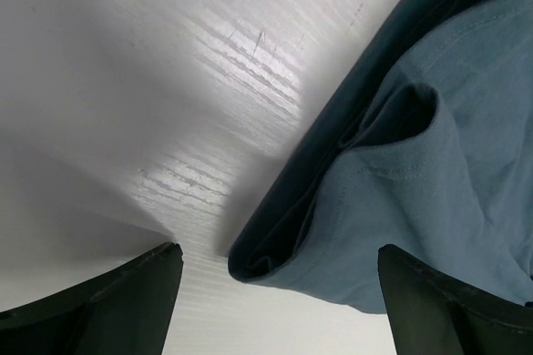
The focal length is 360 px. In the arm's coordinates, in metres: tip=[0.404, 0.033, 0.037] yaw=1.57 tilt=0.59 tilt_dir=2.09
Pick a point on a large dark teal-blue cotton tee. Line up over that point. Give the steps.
Large dark teal-blue cotton tee: at (442, 154)
Spot straight below the gripper: (256, 216)
Error right in the picture ≈ 0.068 m
Error up in the picture ≈ 0.032 m
Picture right, in the arm's axes = (cos(yaw), sin(yaw)) = (cos(1.57), sin(1.57)) = (0.001, 1.000)
Picture up, in the arm's axes = (-sin(yaw), cos(yaw)) = (-1.000, 0.001)
Move = error right × picture right + error up × picture up = 0.068 × (0.001, 1.000) + 0.032 × (-1.000, 0.001) = (-0.032, 0.068) m
Goal = tip + move = (0.404, 0.033) + (-0.032, 0.068) = (0.372, 0.101) m
Length of the move = √((-0.032)² + 0.068²) = 0.075 m
Already lined up (within 0.02 m)? 0.075 ≥ 0.02, so no
